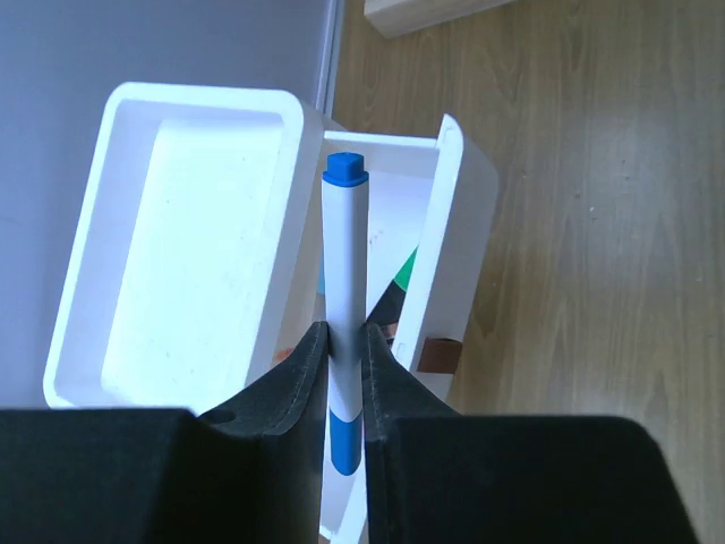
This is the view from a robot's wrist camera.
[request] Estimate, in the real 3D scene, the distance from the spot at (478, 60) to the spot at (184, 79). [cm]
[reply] 31.6
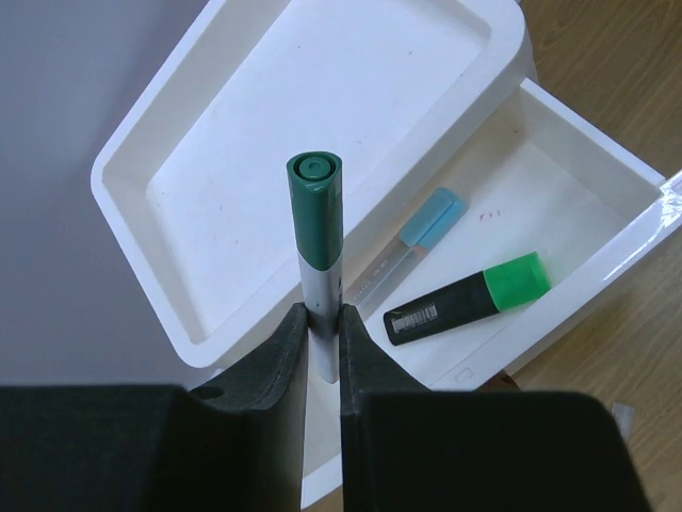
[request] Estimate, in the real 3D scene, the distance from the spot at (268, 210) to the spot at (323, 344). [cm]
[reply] 14.2
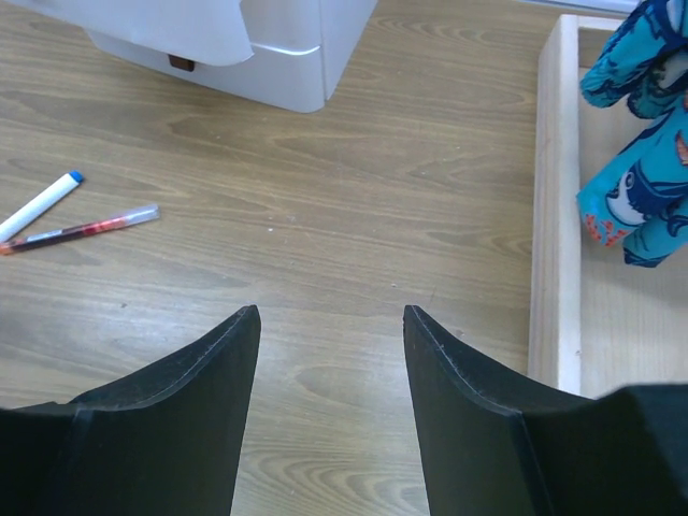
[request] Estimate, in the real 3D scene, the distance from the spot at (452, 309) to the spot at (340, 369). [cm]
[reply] 10.6
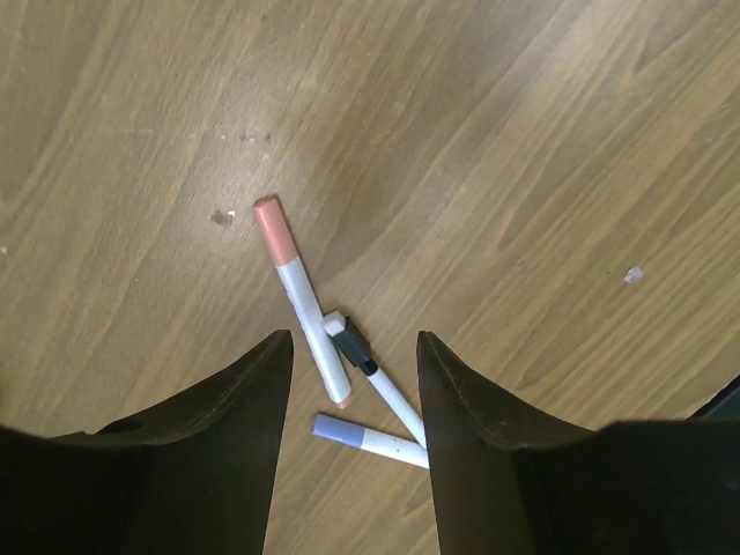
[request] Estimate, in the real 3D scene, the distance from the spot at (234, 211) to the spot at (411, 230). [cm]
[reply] 8.6
